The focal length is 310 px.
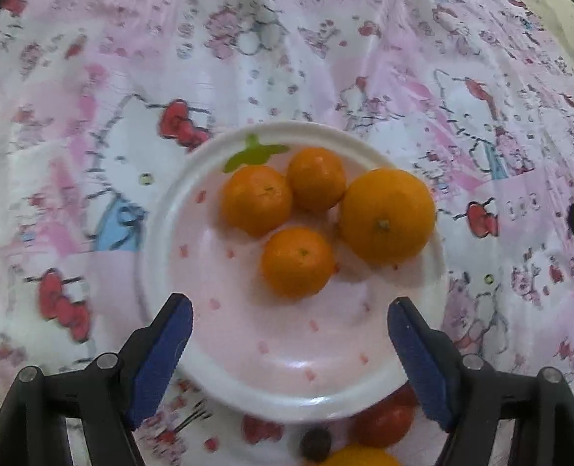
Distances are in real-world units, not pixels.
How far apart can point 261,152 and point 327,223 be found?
6.9cm

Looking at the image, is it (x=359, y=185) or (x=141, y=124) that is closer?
(x=359, y=185)

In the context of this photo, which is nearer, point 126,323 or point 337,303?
point 126,323

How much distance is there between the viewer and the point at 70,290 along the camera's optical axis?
151 millimetres

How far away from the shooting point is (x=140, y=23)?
0.230 metres

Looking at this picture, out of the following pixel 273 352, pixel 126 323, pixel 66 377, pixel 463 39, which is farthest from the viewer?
pixel 463 39

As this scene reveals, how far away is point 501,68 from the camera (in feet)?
0.979

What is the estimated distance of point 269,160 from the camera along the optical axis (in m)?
0.213

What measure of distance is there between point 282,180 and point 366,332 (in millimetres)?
114

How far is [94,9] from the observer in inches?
8.46

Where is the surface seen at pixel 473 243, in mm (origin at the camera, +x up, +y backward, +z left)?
(-10, -214, -151)

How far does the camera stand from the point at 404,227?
6.66 inches

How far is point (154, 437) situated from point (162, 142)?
0.664 feet

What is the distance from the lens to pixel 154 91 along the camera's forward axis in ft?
0.711

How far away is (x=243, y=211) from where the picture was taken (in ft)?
0.598

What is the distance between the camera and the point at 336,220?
215 millimetres

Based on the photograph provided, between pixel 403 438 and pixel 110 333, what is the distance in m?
0.205

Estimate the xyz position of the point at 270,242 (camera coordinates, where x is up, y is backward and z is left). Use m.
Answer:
(-0.006, -0.177, 0.009)

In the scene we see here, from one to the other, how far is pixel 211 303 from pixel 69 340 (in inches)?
3.76

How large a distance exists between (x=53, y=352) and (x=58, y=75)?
23.3cm

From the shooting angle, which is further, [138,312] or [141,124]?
[141,124]

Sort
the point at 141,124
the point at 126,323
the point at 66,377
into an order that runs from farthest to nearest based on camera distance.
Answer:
1. the point at 141,124
2. the point at 126,323
3. the point at 66,377

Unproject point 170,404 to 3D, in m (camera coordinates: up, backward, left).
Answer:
(-0.103, -0.152, 0.069)
